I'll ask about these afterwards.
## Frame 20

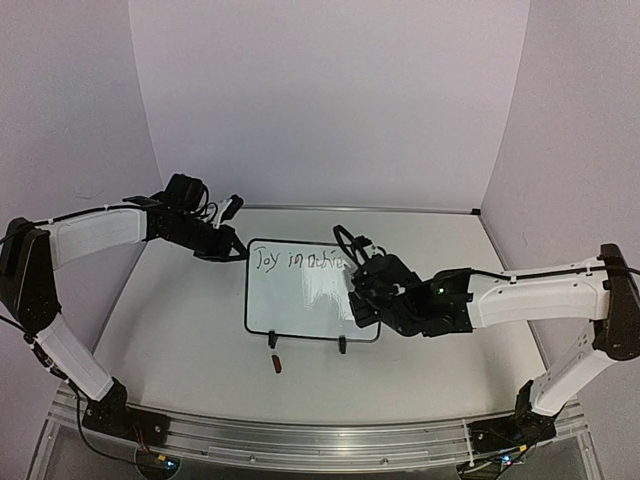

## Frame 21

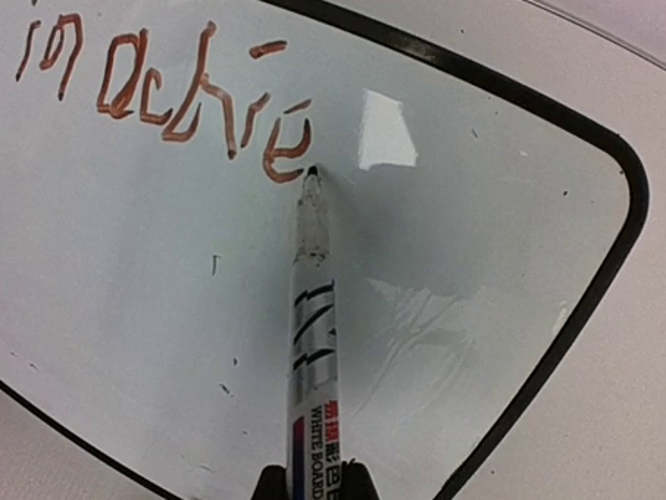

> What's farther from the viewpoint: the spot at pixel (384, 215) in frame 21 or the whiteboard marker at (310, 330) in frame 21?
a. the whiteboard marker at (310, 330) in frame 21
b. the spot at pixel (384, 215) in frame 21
b.
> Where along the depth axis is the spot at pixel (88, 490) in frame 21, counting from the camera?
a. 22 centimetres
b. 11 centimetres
a.
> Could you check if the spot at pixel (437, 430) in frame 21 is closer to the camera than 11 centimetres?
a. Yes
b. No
b.
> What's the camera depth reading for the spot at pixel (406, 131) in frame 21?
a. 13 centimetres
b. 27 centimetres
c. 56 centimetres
a.
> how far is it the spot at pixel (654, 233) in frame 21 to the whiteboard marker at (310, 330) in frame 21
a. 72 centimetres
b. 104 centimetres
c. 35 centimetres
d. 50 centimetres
c.
